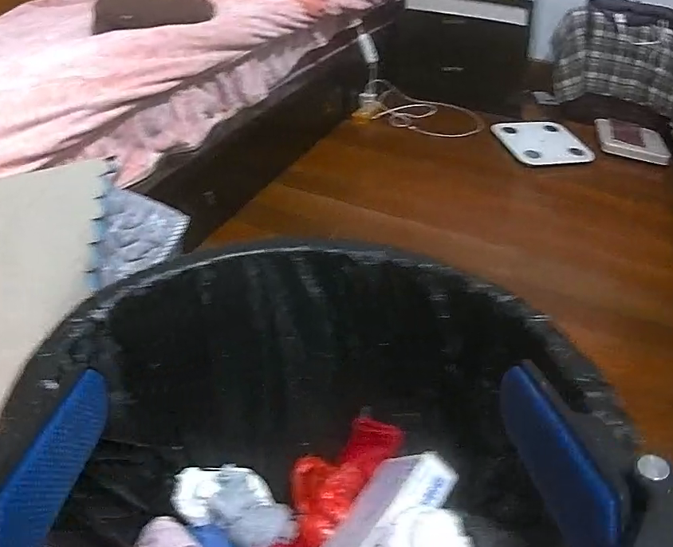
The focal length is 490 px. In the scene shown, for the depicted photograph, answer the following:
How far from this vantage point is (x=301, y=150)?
150.6 centimetres

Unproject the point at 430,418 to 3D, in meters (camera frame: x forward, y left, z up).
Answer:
(0.369, -0.075, -0.114)

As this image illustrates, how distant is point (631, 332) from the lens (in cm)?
94.7

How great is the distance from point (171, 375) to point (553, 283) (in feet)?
3.174

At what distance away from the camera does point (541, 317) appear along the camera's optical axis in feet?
0.996

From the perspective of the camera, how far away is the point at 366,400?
1.263 ft

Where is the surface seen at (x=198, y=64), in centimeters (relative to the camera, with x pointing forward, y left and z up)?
(100.3, 30.8, 46.7)

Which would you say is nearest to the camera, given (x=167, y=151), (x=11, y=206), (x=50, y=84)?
(x=11, y=206)

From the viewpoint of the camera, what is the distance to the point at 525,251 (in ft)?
3.803

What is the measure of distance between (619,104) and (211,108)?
151.1cm

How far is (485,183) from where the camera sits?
4.567 feet

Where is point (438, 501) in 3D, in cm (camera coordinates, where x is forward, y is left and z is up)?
(31.0, -7.2, -16.0)

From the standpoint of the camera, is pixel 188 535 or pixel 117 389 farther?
pixel 188 535

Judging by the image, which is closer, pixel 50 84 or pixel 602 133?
pixel 50 84

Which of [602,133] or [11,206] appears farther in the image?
[602,133]

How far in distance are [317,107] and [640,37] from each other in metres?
1.229

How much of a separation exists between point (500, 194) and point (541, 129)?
19.68 inches

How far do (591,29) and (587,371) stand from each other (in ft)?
5.564

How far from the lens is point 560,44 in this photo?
5.322 feet

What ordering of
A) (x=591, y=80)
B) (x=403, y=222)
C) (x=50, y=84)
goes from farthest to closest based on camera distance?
(x=591, y=80) > (x=403, y=222) > (x=50, y=84)

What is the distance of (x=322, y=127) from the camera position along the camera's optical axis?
1580mm

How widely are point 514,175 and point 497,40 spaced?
0.556 metres

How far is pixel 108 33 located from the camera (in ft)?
3.132
